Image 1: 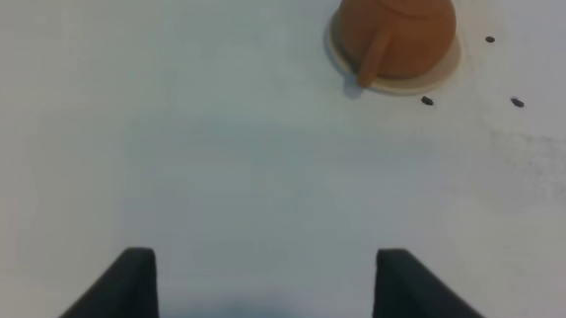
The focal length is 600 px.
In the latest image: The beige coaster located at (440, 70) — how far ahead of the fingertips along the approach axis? ~13.7 inches
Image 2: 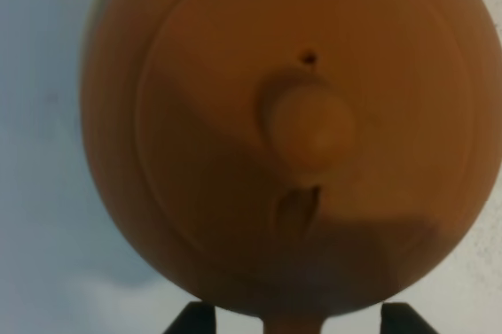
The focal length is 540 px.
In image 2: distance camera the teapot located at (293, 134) ~3.5 inches
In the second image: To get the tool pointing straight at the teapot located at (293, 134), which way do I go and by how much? 0.1 inches left / 2.0 inches up
